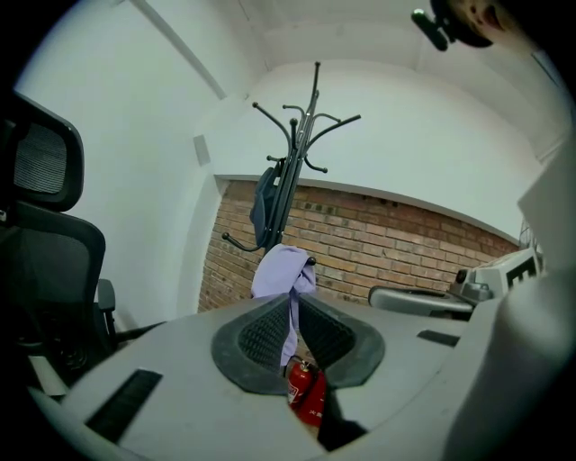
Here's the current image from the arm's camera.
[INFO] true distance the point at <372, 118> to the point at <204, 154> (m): 1.201
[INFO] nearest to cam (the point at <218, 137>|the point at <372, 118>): point at <372, 118>
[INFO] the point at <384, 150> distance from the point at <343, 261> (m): 0.653
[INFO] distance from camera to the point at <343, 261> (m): 0.700
